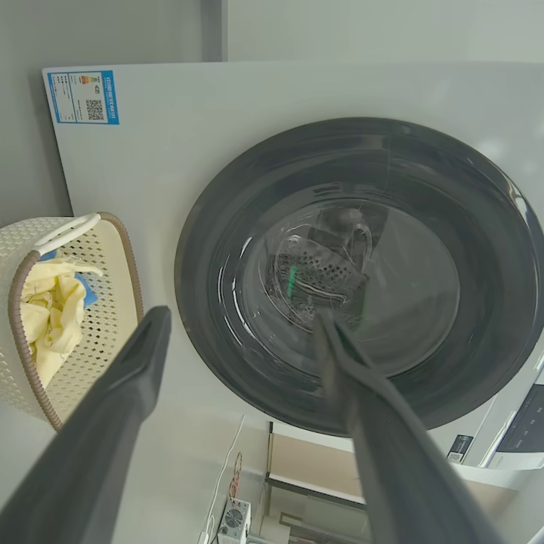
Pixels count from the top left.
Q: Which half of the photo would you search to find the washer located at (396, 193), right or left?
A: right
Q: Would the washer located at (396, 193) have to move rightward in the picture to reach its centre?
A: no
